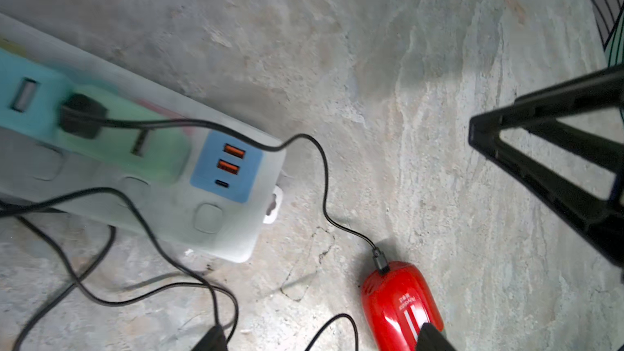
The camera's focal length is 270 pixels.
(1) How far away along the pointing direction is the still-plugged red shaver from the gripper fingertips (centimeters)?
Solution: 7.4
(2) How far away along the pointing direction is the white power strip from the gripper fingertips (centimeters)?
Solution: 6.3
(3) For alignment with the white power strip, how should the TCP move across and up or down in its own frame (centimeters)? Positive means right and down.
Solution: -15.3, -3.0
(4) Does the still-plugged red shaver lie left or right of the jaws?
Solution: right
